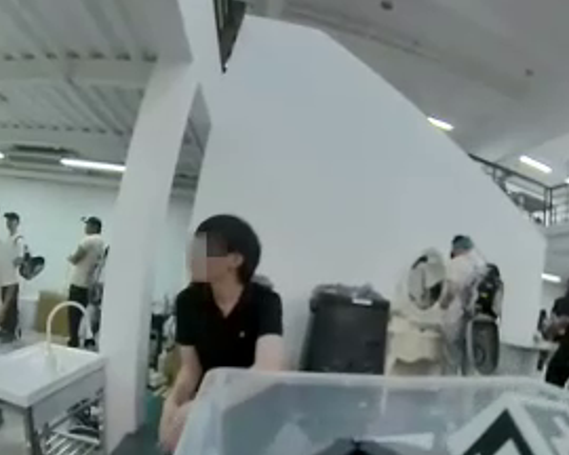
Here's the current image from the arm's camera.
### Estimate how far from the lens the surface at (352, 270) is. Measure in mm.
2869 millimetres.

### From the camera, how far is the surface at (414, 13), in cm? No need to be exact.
514 centimetres.

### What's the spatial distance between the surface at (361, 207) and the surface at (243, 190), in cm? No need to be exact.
110 centimetres.

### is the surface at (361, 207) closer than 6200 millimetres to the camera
Yes.

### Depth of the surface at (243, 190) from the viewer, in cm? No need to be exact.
289 centimetres.

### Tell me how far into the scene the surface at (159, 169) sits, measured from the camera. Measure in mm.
1976 millimetres.

